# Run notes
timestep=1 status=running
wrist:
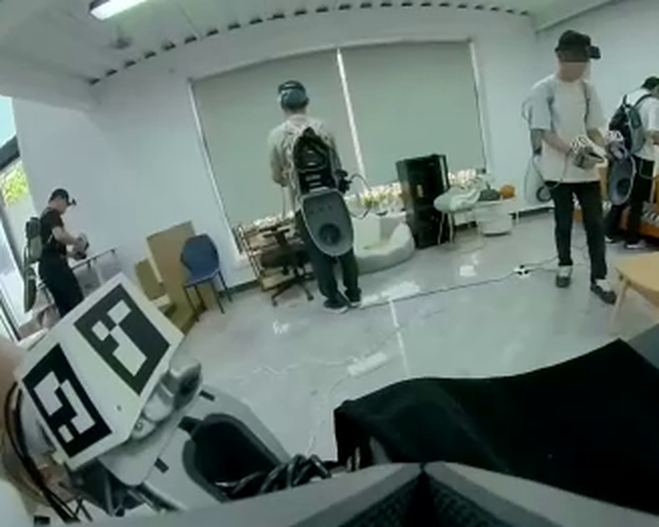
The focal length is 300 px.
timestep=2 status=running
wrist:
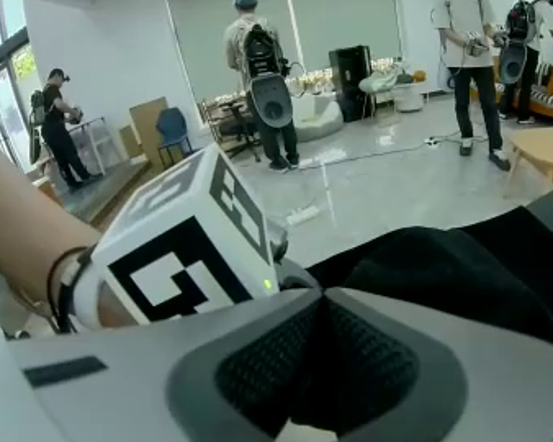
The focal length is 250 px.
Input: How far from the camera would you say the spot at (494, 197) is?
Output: 1.26 meters
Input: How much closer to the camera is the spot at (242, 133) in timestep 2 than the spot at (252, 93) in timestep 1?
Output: 0.60 meters
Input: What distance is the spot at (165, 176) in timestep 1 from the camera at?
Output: 3.70 meters
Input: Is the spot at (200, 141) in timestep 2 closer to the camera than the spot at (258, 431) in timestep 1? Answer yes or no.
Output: No
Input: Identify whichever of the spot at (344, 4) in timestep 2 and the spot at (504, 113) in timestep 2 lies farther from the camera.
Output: The spot at (344, 4) in timestep 2
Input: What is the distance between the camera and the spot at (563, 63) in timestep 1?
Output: 1.34 meters
